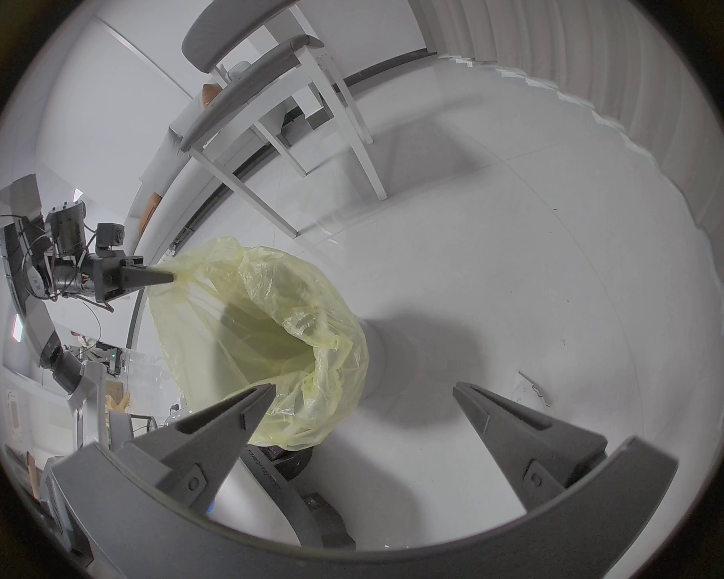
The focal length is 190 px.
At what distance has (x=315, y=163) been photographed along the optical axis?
0.81 meters

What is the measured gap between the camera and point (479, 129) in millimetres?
477

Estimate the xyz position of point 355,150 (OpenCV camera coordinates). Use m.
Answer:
(-0.015, -0.327, 0.398)

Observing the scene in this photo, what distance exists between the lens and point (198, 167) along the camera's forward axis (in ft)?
3.10

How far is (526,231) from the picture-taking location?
0.33 metres

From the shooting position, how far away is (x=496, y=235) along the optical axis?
14.10 inches

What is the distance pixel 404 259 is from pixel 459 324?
0.612 ft

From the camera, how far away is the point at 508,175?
0.38 metres

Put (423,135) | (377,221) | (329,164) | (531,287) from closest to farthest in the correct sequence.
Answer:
(531,287), (377,221), (423,135), (329,164)

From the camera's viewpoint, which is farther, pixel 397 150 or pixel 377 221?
pixel 397 150

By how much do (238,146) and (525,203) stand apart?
149.6 cm

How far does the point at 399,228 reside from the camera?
47.2 centimetres

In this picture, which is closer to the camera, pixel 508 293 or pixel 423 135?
pixel 508 293

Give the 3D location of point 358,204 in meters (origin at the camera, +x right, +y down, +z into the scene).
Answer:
(-0.011, -0.264, 0.570)

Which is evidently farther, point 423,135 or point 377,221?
point 423,135

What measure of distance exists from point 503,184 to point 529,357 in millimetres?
405

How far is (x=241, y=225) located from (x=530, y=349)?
4.053 ft

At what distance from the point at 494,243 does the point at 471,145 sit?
1.216 feet

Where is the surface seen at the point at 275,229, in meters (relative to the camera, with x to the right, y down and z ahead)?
(-0.347, -0.245, 0.729)

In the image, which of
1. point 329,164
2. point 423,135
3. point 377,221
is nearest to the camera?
point 377,221

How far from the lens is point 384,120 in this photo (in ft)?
2.38

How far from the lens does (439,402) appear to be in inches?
12.02

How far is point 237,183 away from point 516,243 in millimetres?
691
